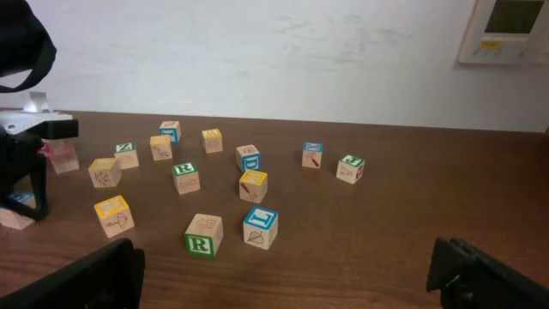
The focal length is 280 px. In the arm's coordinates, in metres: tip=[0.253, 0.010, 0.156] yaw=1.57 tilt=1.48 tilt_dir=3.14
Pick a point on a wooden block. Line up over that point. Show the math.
Wooden block: pixel (113, 211)
Going straight down, the gripper lands: below the image
Offset right in the image ≈ -0.177 m
Offset up in the image ≈ 0.172 m
Image right, in the arm's axes = (cos(yaw), sin(yaw)) = (cos(1.57), sin(1.57)) = (0.001, 1.000)
Image up, in the arm's axes = (-sin(yaw), cos(yaw)) = (-1.000, 0.001)
Move = offset right * image right + offset up * image up = -0.177 * (0.001, 1.000) + 0.172 * (-1.000, 0.001) = (-0.172, -0.177) m
Target = tip + move = (0.253, 0.010) + (-0.172, -0.177) = (0.081, -0.167) m
Length of the move = sqrt((-0.172)^2 + (-0.177)^2) = 0.247 m
Lined up to begin with (within 0.02 m)? 0.247 >= 0.02, so no
